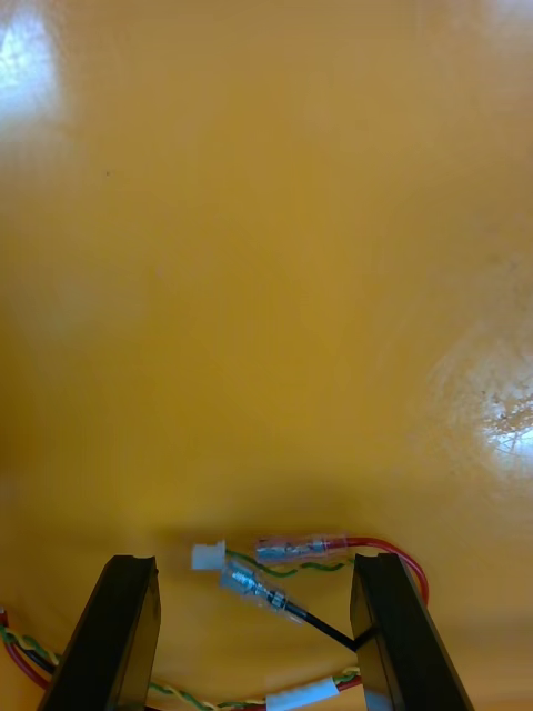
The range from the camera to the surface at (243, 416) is 9.4 cm.
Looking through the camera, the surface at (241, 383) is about 9.1 cm away.
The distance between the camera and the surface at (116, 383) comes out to 9.1 cm.
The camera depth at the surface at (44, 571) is 11.3 cm.
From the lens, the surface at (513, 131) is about 7.0 cm away.
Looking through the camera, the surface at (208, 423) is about 9.5 cm away.
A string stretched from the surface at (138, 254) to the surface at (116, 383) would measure 2.8 cm.
